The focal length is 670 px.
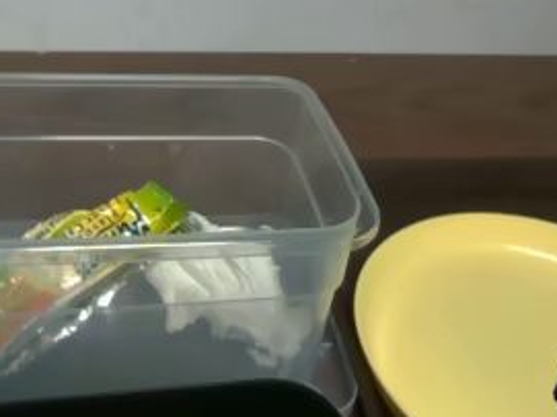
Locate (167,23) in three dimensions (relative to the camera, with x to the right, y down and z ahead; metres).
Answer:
(-0.100, -0.167, 0.587)

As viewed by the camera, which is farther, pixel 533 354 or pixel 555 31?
pixel 555 31

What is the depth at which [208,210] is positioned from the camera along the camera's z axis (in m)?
0.37

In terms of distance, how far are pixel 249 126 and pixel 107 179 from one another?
8.1 centimetres

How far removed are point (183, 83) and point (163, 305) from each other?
0.412ft

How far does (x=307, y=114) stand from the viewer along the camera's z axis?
311 mm

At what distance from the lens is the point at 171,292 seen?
0.804 ft

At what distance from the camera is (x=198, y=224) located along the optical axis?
32.7 centimetres

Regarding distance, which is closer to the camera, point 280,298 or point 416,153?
point 280,298

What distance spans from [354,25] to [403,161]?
207 mm

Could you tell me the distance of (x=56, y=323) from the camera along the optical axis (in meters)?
0.24

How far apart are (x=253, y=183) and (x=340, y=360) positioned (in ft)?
0.34

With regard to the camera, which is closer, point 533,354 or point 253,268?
point 253,268

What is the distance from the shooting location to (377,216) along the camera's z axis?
25.2cm

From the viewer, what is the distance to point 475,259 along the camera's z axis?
385 mm

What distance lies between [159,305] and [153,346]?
0.02 metres

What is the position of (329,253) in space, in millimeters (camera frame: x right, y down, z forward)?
(18, 16, 247)

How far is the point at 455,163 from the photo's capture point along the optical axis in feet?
1.56

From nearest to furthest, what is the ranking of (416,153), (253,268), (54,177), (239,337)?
(253,268) → (239,337) → (54,177) → (416,153)

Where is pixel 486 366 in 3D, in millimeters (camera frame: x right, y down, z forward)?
(97, 73, 324)

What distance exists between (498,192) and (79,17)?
0.38 meters

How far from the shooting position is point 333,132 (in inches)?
11.44

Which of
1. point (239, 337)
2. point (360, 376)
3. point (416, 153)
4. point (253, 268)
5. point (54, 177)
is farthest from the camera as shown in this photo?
point (416, 153)
